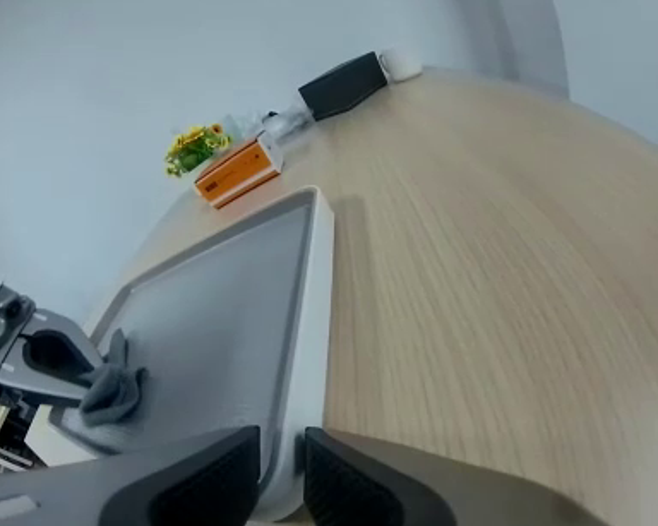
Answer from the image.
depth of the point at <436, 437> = 9.3 centimeters
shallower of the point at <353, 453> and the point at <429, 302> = The point at <353, 453>
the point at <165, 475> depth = 4.6 centimeters
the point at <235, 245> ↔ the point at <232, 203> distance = 24.0 centimeters
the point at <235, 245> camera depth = 28.1 centimeters
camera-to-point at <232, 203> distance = 48.3 centimeters
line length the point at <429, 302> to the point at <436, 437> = 7.4 centimeters
